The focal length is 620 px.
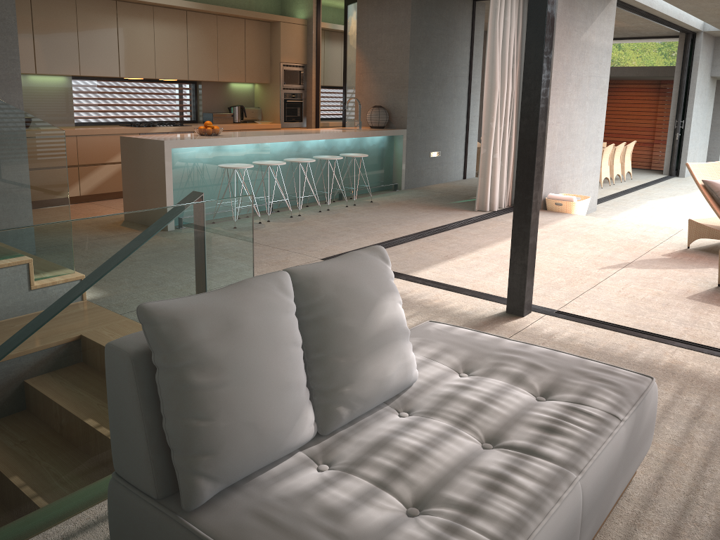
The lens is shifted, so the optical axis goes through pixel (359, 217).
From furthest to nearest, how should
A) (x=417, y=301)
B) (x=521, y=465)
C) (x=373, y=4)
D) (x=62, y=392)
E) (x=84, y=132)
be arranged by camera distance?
(x=373, y=4) → (x=84, y=132) → (x=417, y=301) → (x=62, y=392) → (x=521, y=465)

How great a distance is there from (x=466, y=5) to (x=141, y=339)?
9487 millimetres

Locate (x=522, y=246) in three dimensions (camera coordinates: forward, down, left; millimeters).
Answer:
(3926, 181, -1028)

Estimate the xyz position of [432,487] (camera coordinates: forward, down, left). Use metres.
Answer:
(1.59, 0.69, -0.18)

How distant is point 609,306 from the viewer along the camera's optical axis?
4.29 metres

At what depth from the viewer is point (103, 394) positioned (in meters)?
2.06

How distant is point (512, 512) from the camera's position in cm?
148

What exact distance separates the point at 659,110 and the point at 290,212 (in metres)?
15.3

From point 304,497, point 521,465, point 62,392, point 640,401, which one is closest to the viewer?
point 304,497

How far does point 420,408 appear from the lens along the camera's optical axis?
201cm

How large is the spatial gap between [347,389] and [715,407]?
78.5 inches

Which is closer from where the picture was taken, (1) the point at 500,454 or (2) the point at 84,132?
(1) the point at 500,454

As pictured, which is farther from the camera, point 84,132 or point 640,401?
point 84,132

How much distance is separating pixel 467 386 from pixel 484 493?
0.59m

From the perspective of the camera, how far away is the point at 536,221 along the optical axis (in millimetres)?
3931

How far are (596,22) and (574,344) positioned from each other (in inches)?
255

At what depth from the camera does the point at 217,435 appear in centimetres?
148

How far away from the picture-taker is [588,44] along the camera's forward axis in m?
8.51

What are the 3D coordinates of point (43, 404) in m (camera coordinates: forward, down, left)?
(1.90, 0.57, 0.97)

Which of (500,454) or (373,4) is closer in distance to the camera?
(500,454)

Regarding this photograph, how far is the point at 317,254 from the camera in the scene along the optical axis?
543cm

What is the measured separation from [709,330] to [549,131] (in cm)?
441

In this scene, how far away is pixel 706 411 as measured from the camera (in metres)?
2.82
